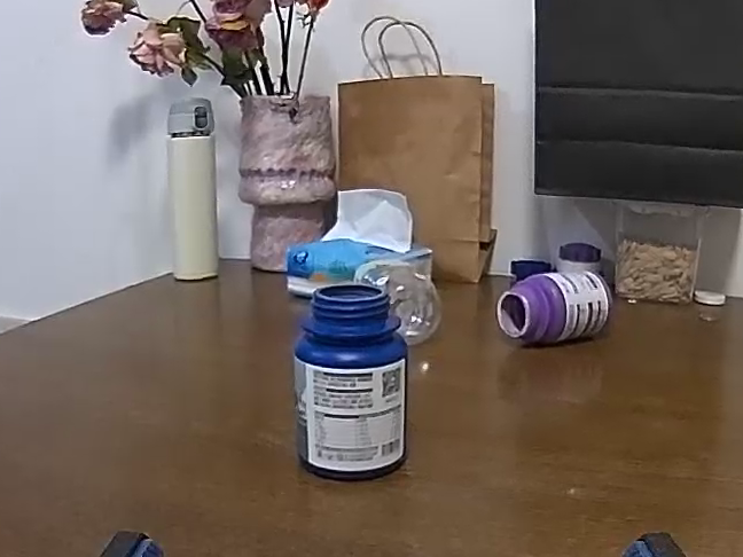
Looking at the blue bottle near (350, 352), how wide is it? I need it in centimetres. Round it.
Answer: 6
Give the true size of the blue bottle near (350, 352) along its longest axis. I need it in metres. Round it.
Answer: 0.11
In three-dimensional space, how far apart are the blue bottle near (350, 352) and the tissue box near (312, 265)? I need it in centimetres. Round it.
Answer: 41
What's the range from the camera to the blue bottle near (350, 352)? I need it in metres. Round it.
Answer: 0.37
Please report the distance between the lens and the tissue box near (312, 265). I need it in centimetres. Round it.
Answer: 76
